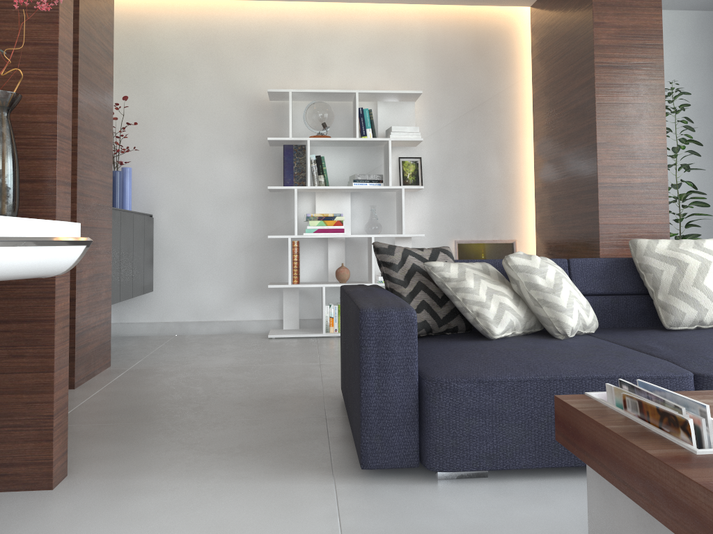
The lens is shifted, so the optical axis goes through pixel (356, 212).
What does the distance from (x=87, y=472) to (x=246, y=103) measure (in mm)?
3355

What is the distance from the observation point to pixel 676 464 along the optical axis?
0.96 metres

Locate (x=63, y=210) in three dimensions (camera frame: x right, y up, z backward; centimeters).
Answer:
(-87, 1, -183)

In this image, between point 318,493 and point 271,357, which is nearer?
point 318,493

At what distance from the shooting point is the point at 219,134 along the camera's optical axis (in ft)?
15.6

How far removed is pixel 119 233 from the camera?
12.5 ft

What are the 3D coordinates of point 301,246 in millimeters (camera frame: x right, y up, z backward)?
(-425, -267, -4779)

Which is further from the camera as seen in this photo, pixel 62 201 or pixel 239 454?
pixel 239 454

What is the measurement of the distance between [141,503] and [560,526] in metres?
1.08

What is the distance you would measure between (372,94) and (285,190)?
0.97 m

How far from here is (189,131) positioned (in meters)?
4.75

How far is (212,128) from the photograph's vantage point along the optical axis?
477 centimetres

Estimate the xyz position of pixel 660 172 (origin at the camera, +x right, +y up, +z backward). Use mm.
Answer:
(1892, 246, -3828)

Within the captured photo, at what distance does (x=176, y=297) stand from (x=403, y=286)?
2.75m

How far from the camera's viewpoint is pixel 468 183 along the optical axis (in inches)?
193

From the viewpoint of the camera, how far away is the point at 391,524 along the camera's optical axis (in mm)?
1505

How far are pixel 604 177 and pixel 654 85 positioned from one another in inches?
26.4

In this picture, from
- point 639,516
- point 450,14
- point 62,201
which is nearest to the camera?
point 639,516

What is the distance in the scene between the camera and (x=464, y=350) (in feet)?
6.81

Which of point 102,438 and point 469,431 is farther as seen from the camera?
point 102,438

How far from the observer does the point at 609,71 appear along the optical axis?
3.83 m

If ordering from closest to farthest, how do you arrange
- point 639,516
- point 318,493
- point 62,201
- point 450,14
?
point 639,516 < point 318,493 < point 62,201 < point 450,14

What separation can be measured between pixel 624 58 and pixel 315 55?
2.27m
